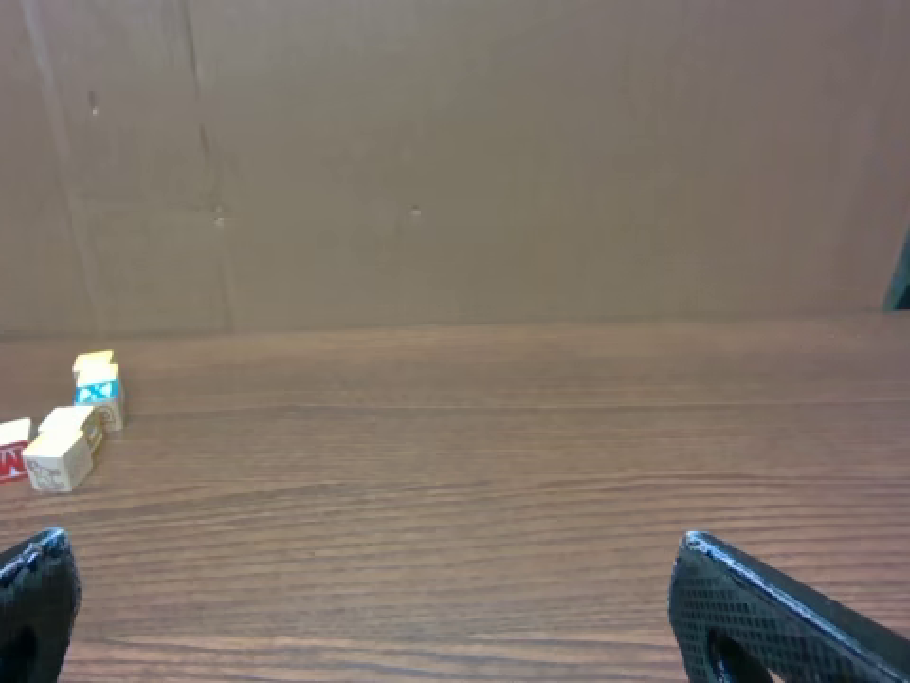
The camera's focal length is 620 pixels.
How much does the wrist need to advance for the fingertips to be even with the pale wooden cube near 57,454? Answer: approx. 0.263 meters
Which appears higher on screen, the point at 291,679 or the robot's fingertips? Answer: the robot's fingertips
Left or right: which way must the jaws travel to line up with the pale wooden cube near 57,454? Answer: left
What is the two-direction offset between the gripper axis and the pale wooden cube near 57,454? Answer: left by 0.208 meters and down by 0.166 meters
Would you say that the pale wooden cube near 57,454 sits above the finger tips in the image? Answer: yes
